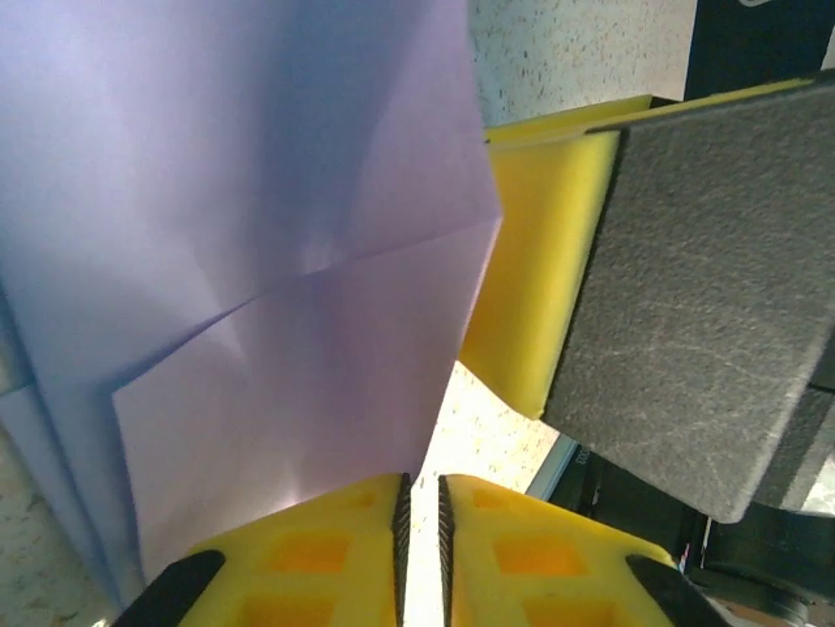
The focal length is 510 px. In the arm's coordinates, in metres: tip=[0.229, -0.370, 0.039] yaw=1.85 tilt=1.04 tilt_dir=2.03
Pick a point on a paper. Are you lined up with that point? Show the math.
Paper: at (204, 153)
Where the gripper would land if lowered vertically: (337, 464)
Error right in the picture ≈ -0.017 m
Error up in the picture ≈ 0.061 m
Picture right, in the arm's axes = (cos(yaw), sin(yaw)) = (cos(1.85), sin(1.85)) = (-0.276, 0.961)
Picture up, in the arm's axes = (-sin(yaw), cos(yaw)) = (-0.961, -0.276)
Move = error right × picture right + error up × picture up = -0.017 × (-0.276, 0.961) + 0.061 × (-0.961, -0.276) = (-0.054, -0.033) m
Target = tip + move = (0.229, -0.370) + (-0.054, -0.033) = (0.175, -0.403) m
Length of the move = √((-0.054)² + (-0.033)²) = 0.063 m
Lined up (within 0.02 m)? 0.063 ≥ 0.02, so no
